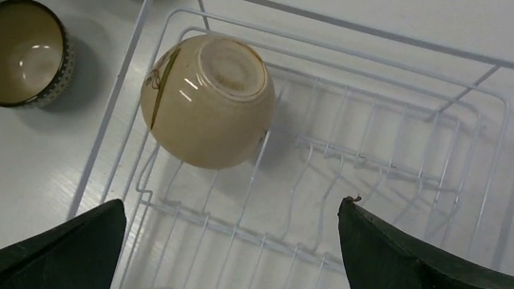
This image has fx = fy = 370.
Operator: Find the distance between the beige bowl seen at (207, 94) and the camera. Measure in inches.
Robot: roughly 10.8 inches
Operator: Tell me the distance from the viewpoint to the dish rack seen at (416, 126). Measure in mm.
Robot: roughly 376 millimetres
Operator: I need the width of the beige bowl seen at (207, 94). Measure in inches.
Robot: roughly 4.1 inches
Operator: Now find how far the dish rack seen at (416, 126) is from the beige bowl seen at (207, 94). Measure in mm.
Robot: roughly 226 millimetres
